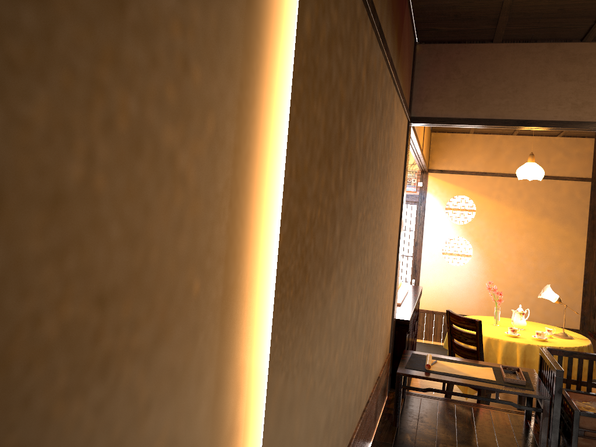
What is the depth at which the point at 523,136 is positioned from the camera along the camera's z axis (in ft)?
23.7

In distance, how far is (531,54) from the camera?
3.61 metres

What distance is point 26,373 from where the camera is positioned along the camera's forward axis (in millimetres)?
492

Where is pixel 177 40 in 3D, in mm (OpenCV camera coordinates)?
(-167, -234, 719)

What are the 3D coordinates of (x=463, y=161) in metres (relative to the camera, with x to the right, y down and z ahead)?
(2.38, -0.68, 7.43)

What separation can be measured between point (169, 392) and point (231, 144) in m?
0.43

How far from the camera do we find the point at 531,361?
4667 mm

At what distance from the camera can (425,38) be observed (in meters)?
3.74

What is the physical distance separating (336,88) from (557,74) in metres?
2.77

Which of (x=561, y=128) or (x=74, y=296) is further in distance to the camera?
(x=561, y=128)

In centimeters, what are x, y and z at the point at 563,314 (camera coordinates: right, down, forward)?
(361, 143, 702)

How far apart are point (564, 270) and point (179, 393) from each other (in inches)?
288

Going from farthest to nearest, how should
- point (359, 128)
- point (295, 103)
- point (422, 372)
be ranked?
point (422, 372) → point (359, 128) → point (295, 103)

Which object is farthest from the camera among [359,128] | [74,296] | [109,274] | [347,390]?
[347,390]

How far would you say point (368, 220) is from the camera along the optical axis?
2.23m

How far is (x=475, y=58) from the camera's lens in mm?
3715

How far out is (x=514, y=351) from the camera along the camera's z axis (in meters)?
4.71

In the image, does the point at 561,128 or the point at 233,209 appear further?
the point at 561,128

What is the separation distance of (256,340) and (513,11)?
285 centimetres

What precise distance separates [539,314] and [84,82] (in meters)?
7.62

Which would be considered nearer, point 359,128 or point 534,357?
point 359,128

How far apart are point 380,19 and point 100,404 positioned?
191cm

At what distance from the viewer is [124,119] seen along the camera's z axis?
2.01 ft
